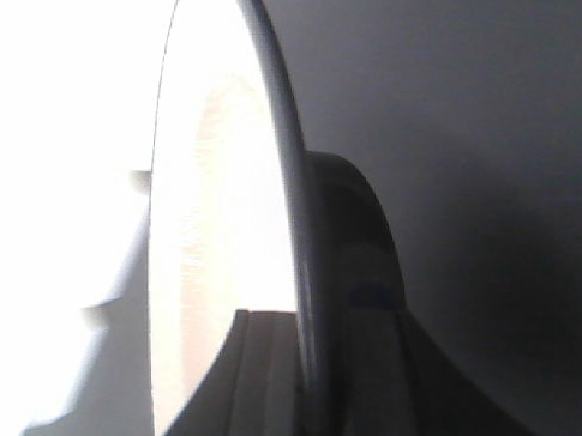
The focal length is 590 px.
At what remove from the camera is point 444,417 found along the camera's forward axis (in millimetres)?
78

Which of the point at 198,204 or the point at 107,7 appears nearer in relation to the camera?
the point at 198,204

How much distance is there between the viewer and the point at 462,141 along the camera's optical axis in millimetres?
247

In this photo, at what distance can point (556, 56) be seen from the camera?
0.210 metres

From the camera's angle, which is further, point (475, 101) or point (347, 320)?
point (475, 101)

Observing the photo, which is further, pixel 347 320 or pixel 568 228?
pixel 568 228

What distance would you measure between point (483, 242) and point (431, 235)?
0.089 ft

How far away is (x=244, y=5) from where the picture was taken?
130mm

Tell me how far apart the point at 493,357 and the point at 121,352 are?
17.48 inches

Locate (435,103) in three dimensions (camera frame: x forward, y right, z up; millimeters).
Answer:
(258, 64, 51)

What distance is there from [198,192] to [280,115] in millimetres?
126

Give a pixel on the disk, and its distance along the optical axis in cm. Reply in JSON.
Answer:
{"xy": [210, 262], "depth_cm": 24.1}

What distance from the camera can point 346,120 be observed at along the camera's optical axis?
31.0 centimetres

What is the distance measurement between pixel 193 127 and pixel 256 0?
0.091 metres

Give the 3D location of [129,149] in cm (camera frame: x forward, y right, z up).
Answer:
(48.9, -13.1, 5.6)

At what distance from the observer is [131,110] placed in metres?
0.476

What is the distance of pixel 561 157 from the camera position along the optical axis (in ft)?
0.687

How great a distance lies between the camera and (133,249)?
1.901ft
